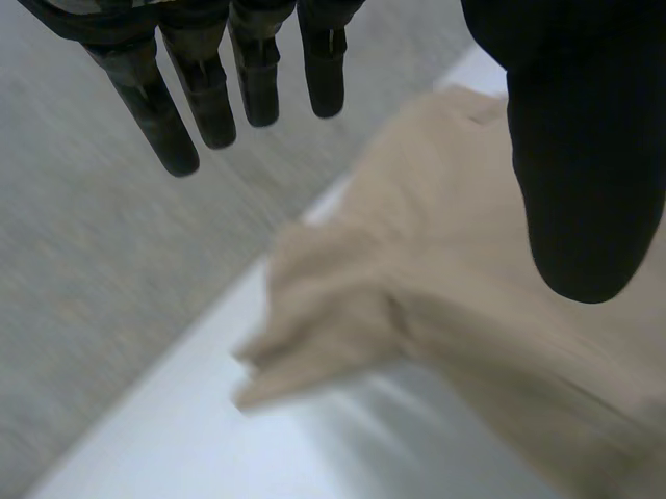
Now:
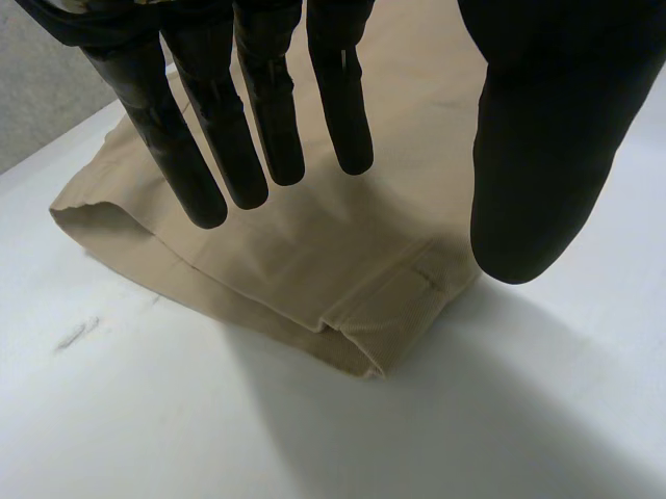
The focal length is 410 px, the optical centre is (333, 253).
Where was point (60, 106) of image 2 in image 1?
[150, 342]
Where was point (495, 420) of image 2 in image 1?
out of view
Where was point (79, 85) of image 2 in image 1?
[166, 318]
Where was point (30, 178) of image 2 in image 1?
[127, 442]
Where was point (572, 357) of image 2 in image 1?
out of view
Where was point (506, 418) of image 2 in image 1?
out of view
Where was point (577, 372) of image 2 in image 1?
out of view
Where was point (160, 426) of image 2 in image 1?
out of view
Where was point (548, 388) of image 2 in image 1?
out of view
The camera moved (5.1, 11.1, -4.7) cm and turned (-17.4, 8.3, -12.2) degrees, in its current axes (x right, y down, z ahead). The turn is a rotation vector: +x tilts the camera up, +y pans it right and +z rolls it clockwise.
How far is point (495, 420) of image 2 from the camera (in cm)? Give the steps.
Match in image 1: out of view, so can't triangulate
Depth ≈ 11.6 cm
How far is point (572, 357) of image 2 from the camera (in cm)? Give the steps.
Match in image 1: out of view, so can't triangulate
Depth ≈ 12.0 cm
